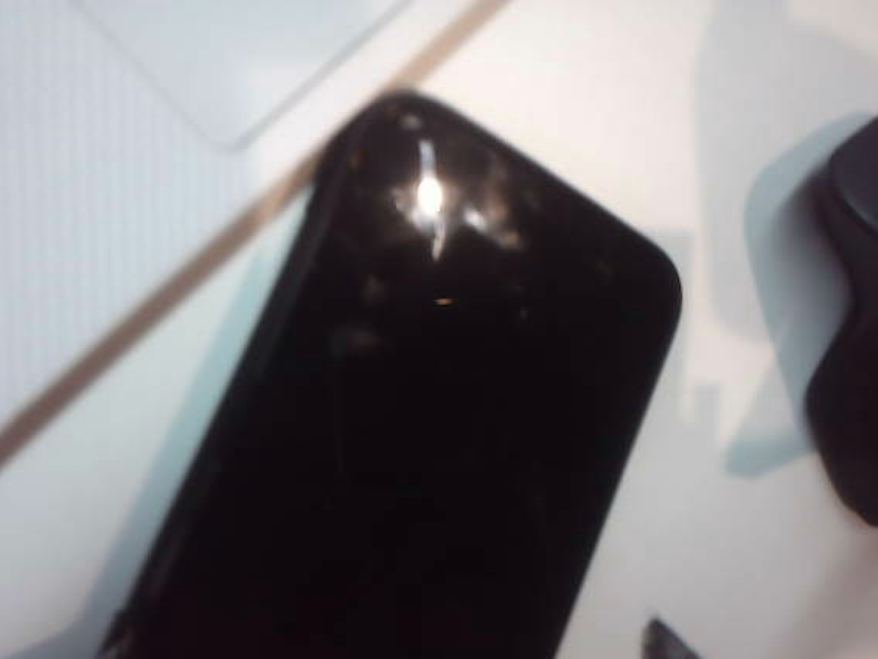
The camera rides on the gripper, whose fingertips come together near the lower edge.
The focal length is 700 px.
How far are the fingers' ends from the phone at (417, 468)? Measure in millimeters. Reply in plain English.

Straight-line range from the fingertips to the phone at (417, 468): 41 millimeters.

